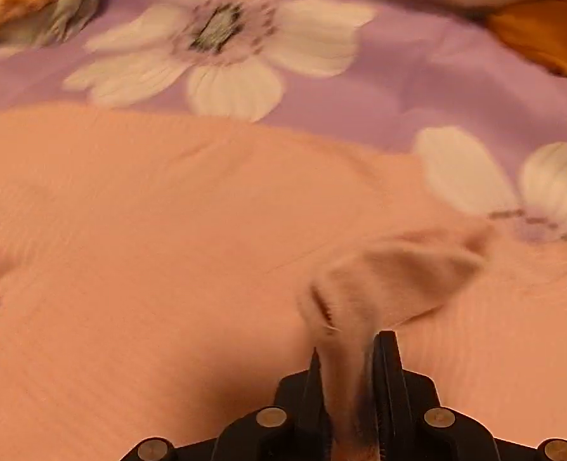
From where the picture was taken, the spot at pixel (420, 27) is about 249 mm away.
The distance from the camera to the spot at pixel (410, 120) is 252 mm.
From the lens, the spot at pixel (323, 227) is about 179 mm away.
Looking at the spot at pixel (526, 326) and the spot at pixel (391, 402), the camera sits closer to the spot at pixel (391, 402).
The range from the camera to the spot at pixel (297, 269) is 161 mm.
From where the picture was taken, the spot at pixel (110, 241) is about 154 mm away.
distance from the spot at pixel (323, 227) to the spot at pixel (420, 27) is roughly 183 mm
